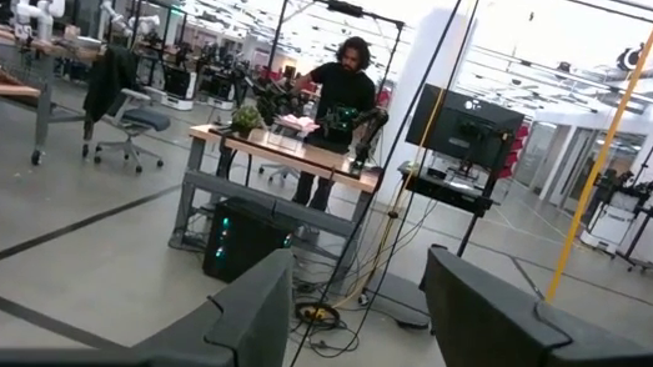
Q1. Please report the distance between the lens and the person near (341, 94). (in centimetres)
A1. 298.6 cm.

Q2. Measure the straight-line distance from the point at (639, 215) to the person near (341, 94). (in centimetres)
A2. 554.1 cm.

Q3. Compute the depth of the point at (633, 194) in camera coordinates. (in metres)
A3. 5.950 m.

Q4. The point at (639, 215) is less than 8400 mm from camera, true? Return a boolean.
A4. True

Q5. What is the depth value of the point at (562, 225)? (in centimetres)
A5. 569.8 cm.

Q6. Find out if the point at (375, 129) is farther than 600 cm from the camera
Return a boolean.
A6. False

